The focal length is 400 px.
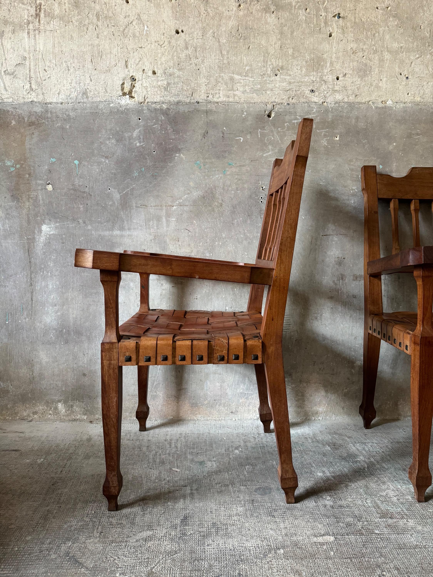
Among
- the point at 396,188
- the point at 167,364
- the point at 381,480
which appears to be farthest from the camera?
the point at 396,188

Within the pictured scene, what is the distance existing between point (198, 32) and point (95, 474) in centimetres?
197

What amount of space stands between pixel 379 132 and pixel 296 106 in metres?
0.43

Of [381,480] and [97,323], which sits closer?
[381,480]

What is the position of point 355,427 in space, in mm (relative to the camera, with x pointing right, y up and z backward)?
(662, -661, -1885)

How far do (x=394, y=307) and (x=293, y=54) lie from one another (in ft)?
4.32

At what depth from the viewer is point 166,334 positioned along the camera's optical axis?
1.29 metres

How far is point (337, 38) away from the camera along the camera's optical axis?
1.88m

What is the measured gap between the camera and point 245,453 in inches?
63.9

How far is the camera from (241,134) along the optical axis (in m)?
1.89

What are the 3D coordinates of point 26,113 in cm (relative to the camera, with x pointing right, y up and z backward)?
(-90, 83, -188)

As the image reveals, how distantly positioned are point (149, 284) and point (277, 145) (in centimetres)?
91

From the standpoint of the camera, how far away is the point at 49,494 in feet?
4.38

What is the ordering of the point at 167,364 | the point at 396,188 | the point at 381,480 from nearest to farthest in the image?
the point at 167,364
the point at 381,480
the point at 396,188

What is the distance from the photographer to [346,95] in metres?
1.91

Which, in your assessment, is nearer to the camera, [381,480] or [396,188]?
[381,480]

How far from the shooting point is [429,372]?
129 cm

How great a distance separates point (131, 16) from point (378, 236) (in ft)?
5.05

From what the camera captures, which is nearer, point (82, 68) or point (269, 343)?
point (269, 343)

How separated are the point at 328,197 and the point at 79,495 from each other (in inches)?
64.1

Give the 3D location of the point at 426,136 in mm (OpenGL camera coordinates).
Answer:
(1019, 740, -1926)

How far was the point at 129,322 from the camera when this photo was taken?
1.50 metres

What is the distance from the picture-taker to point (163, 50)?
1870 mm
